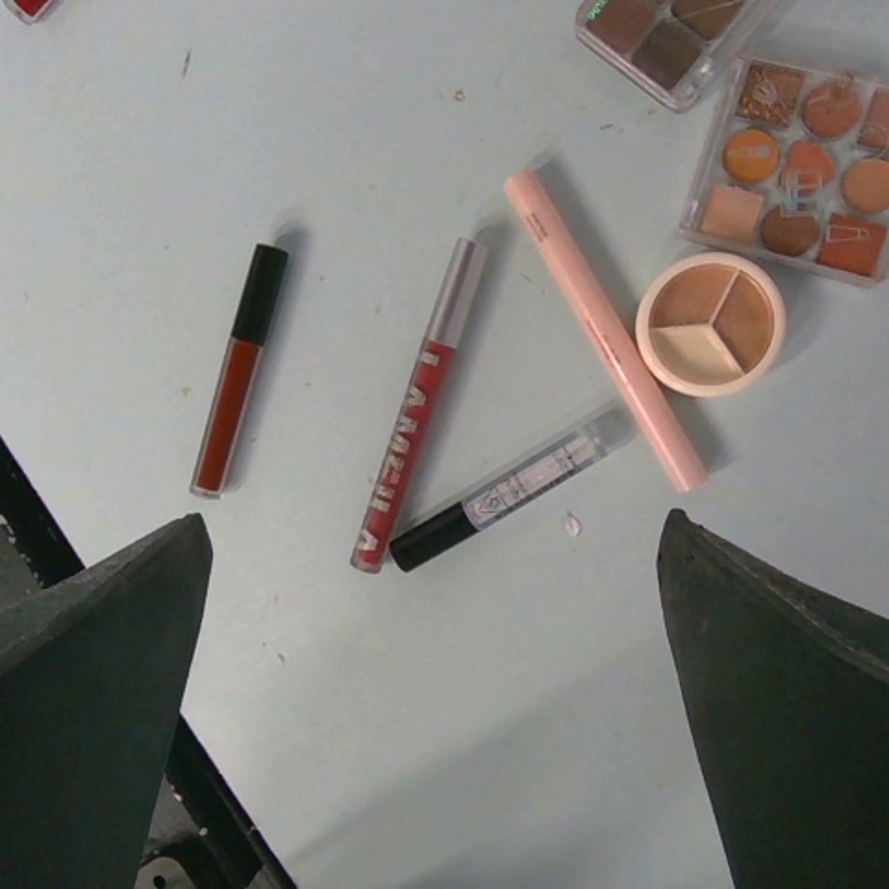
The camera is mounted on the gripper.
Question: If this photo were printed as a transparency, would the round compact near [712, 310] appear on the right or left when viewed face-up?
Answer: right

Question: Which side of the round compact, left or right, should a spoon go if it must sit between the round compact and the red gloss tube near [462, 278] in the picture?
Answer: left

